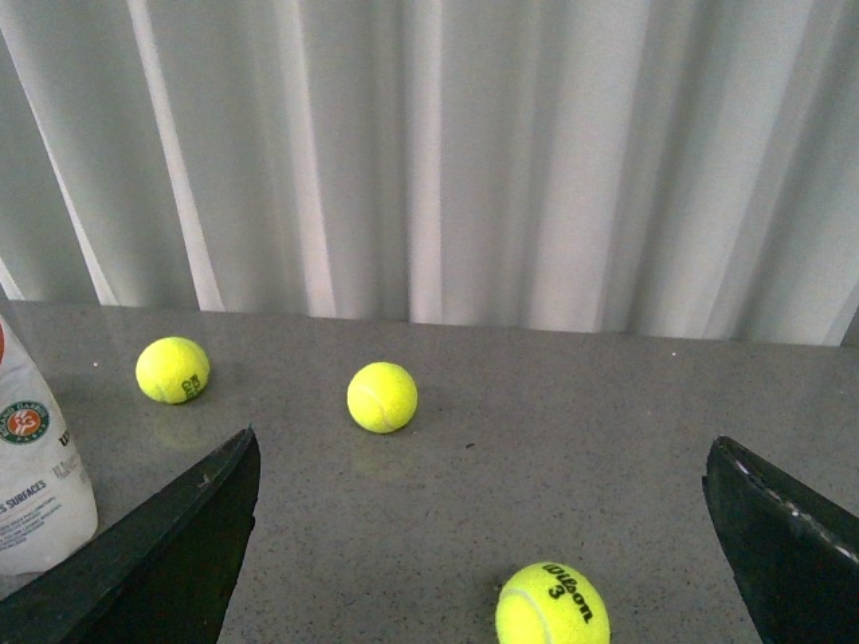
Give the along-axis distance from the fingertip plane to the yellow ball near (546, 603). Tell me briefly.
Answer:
109 mm more.
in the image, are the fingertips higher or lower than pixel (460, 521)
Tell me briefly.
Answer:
The fingertips are higher in the image.
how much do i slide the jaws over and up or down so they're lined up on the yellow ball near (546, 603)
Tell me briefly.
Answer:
Move 59 mm right and 219 mm down.
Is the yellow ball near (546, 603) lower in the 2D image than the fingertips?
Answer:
Yes.
